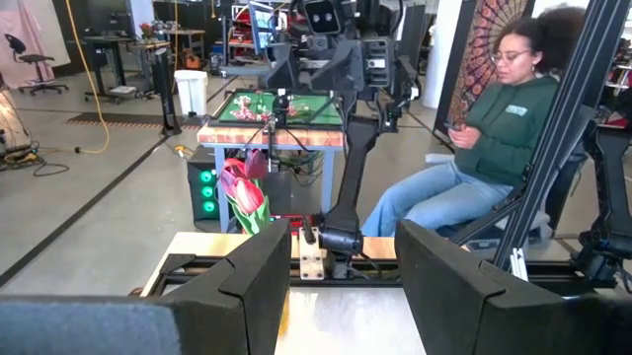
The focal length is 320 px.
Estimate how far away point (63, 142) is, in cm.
350.7
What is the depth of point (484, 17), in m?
3.301
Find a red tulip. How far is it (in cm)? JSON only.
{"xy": [249, 195], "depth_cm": 39.8}
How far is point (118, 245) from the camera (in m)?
2.069
